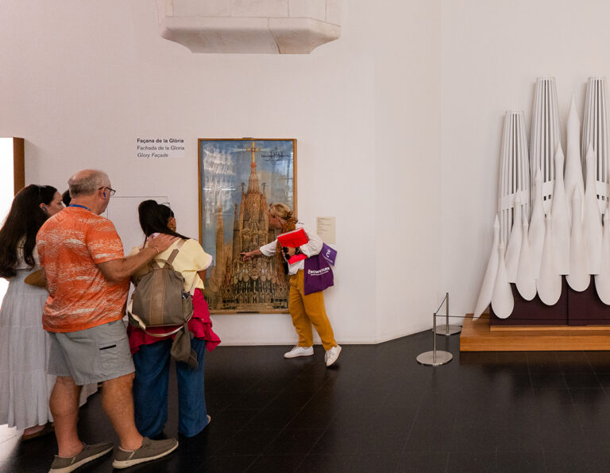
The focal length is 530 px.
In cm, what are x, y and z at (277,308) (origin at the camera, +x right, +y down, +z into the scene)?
(-31, 83, 601)

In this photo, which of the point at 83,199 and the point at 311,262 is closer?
the point at 83,199

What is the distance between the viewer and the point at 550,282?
226 inches

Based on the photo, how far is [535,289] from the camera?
5.80 m

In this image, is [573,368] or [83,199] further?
[573,368]

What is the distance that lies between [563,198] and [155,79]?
475 cm

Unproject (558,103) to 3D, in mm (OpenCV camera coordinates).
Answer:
(3142, -1642, 6504)

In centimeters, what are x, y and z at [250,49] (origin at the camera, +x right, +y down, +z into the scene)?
(-61, -208, 585)

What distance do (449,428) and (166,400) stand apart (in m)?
2.01

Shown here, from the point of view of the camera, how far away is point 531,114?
21.4 feet

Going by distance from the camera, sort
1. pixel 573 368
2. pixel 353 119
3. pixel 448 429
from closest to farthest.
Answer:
pixel 448 429 → pixel 573 368 → pixel 353 119

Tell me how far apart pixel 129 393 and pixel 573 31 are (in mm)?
6461

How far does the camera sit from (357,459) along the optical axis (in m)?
3.30

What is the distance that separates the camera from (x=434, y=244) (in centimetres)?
680

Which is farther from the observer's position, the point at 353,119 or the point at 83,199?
the point at 353,119

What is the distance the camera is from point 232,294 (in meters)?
6.01

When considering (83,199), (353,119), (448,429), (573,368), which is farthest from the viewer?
(353,119)

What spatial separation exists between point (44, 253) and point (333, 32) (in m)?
3.93

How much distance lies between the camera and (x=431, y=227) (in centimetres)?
675

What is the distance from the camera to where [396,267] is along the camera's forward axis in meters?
6.28

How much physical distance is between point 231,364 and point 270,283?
3.42ft

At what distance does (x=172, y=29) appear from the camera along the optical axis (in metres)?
5.44

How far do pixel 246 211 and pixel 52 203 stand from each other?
2593 mm
